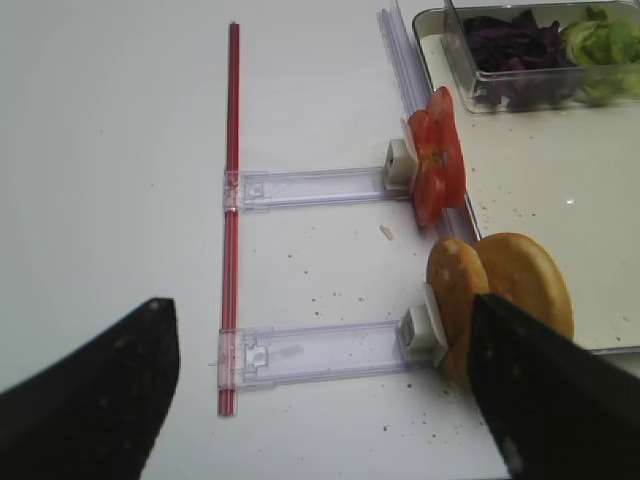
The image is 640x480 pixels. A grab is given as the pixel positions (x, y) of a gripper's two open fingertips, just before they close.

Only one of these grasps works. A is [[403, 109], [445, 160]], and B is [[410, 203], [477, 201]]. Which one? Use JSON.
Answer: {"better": "B", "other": "finger_hits_object"}

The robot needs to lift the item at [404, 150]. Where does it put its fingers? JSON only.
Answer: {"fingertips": [[385, 136], [461, 130]]}

